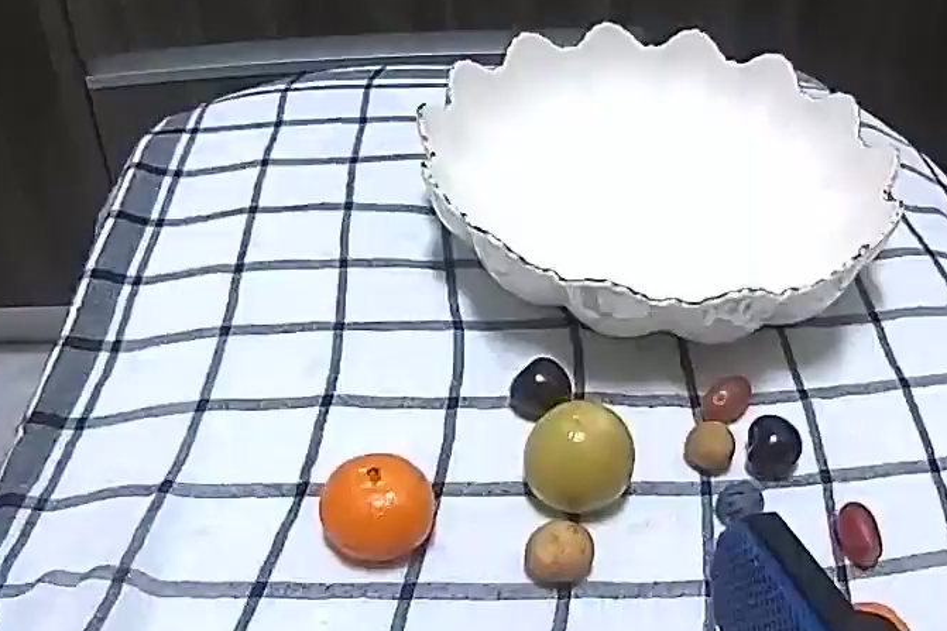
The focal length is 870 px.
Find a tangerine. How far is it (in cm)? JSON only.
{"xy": [377, 506], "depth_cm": 33.7}
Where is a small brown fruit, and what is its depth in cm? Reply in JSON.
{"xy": [559, 554], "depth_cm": 32.4}
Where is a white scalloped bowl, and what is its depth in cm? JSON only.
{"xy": [655, 188], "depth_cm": 53.3}
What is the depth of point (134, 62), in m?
0.87
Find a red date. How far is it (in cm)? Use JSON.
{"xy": [858, 532], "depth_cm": 31.6}
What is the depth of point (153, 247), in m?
0.52
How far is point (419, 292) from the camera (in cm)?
48.0
